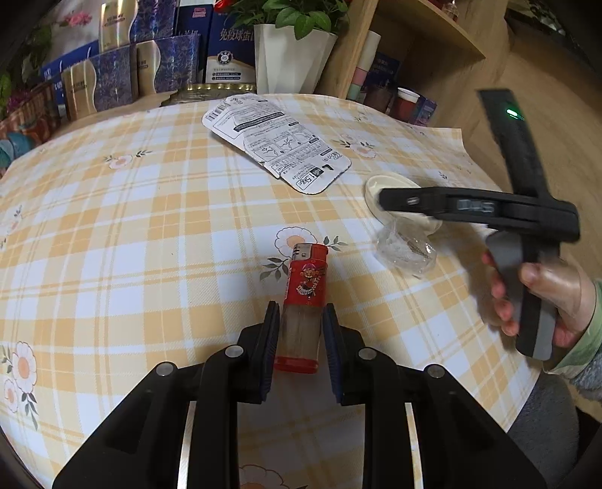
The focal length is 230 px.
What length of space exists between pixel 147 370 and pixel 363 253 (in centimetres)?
16.7

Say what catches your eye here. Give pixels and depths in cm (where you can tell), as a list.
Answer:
- red lighter (303, 301): 13.2 cm
- crumpled clear wrapper (407, 251)
- printed card (277, 145): 22.0 cm
- checked tablecloth (113, 241): 13.2 cm

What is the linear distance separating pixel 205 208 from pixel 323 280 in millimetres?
106

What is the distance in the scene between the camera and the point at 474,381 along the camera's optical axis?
12.1cm

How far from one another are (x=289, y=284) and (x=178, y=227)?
0.09 meters

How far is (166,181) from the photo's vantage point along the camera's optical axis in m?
0.18

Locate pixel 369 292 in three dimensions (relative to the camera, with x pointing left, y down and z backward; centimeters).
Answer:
(-4.9, 2.9, -15.4)

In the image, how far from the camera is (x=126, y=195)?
0.16 m

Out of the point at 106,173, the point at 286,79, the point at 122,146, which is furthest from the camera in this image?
the point at 286,79

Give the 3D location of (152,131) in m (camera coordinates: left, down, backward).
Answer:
(0.198, -0.161, -0.236)

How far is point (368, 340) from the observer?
0.13 metres

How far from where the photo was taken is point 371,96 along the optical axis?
0.50 m

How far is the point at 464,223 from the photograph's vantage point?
0.25 metres

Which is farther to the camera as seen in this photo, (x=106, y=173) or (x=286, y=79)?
(x=286, y=79)

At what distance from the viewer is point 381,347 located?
13.0 cm

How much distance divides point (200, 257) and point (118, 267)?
0.06 metres

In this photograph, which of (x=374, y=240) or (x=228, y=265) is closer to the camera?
(x=228, y=265)

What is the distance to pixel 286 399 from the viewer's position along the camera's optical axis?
0.335 feet
